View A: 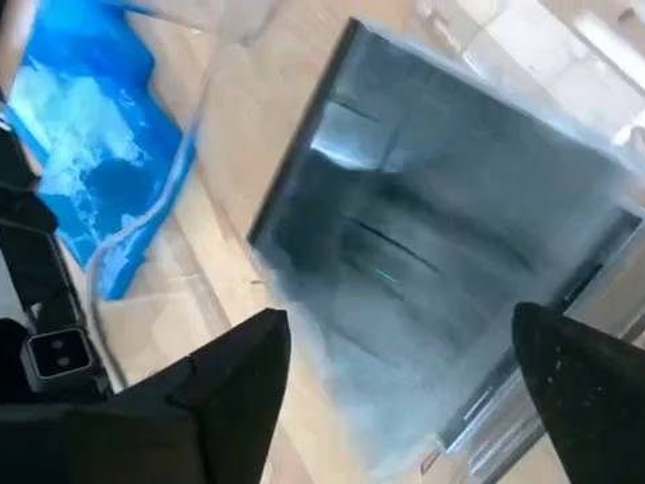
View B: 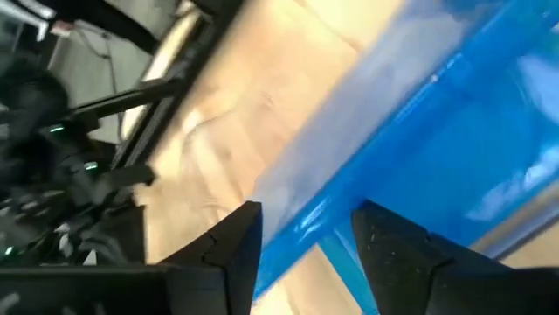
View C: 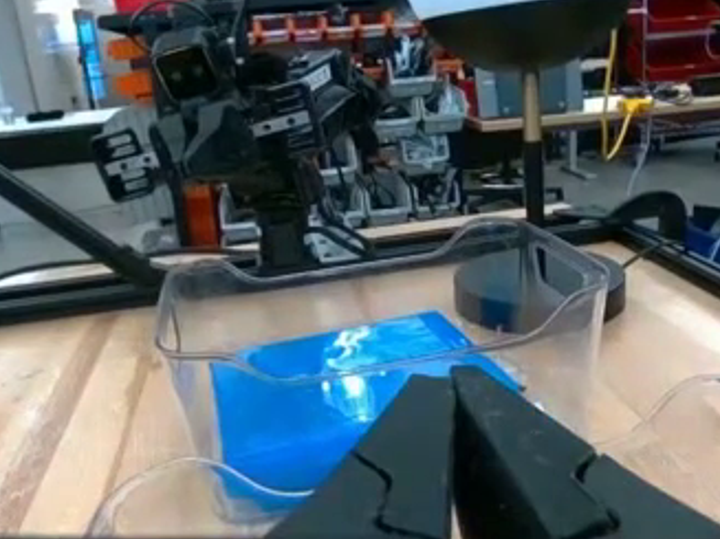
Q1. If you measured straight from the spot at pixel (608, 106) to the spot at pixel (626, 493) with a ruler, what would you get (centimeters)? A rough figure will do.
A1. 234 cm

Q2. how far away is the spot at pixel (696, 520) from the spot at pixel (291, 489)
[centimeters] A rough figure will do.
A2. 35 cm

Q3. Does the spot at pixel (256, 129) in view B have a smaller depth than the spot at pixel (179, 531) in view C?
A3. yes

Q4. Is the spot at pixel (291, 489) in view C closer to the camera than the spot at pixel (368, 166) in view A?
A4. no

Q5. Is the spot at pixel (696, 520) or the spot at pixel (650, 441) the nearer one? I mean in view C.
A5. the spot at pixel (696, 520)

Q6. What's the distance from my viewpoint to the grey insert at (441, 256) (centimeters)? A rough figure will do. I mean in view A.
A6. 18 cm

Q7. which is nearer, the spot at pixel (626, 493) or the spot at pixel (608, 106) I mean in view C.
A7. the spot at pixel (626, 493)

